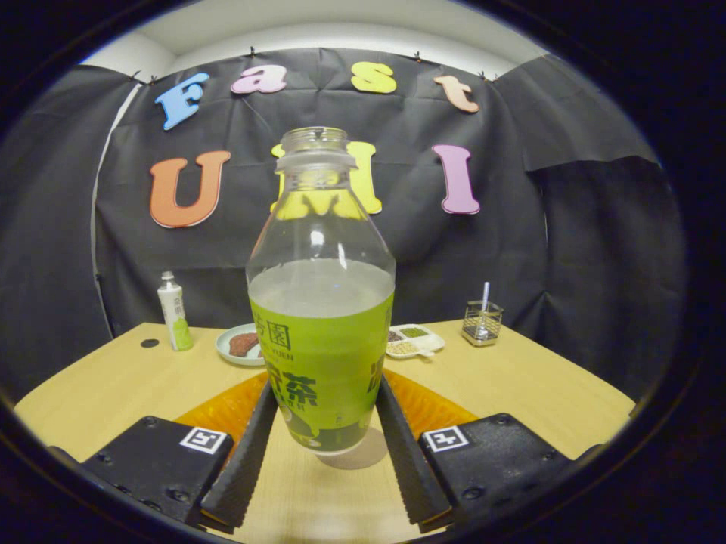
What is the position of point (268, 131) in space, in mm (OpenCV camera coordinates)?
(-296, -557, 647)

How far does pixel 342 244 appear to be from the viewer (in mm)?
87

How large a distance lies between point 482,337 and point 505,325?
18.14 inches

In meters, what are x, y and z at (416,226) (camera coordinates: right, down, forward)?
(0.172, -0.165, 0.749)

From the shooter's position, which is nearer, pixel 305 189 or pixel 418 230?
pixel 305 189

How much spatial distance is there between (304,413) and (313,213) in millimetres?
104

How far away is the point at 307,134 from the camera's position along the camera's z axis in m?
0.08

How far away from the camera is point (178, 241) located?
594 mm

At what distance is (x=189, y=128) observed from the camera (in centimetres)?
56.1

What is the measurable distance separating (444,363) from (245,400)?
1.467 feet

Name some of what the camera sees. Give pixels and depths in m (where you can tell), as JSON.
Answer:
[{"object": "bare wooden table", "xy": [518, 385], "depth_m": 0.333}, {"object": "worktop", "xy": [116, 385]}, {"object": "uncapped bottle", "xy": [321, 303], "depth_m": 0.080}]

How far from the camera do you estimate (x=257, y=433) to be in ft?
0.25

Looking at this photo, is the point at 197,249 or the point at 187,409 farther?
the point at 197,249

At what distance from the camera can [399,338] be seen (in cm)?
55.5

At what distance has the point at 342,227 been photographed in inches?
3.51

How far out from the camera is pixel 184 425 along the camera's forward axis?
2.19 inches

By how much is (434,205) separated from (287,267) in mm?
765

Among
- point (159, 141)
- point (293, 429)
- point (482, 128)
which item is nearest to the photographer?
point (293, 429)
